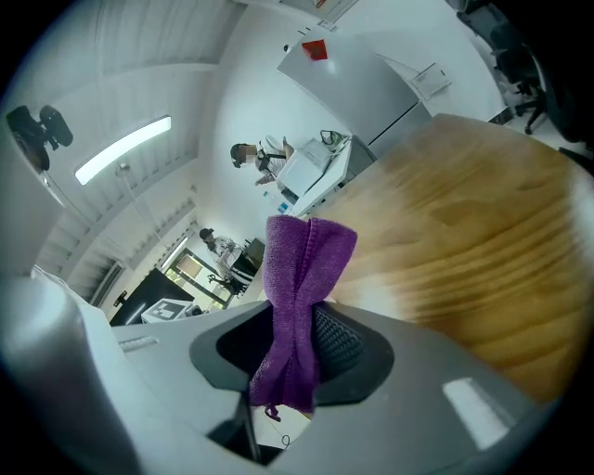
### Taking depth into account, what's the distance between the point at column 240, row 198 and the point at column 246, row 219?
2.0 feet

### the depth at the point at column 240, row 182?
8.1 feet

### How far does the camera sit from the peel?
I don't see any peel in this image.

